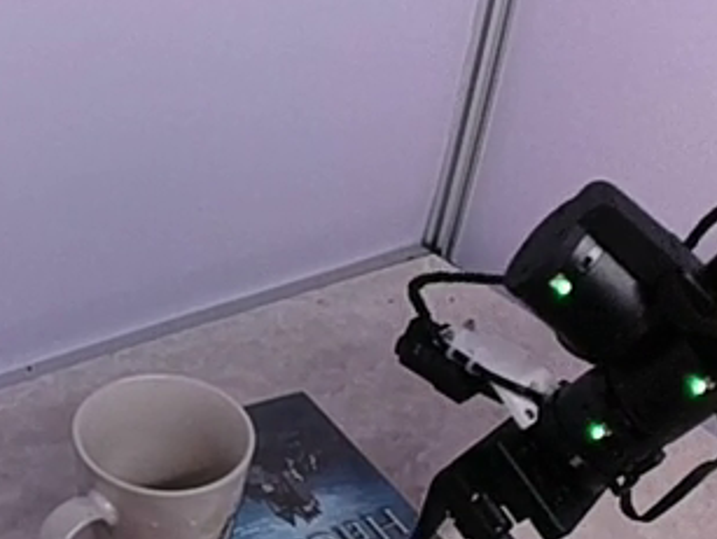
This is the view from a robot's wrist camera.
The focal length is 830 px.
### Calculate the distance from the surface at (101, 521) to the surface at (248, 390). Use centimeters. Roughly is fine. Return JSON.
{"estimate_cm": 31}

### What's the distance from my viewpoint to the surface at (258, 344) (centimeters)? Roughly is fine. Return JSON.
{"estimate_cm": 73}

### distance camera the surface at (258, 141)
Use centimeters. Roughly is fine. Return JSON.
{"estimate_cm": 74}

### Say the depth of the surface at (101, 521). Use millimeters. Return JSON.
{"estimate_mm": 362}

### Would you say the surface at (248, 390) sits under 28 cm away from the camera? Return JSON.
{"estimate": false}

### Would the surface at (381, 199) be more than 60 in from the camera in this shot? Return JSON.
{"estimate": false}

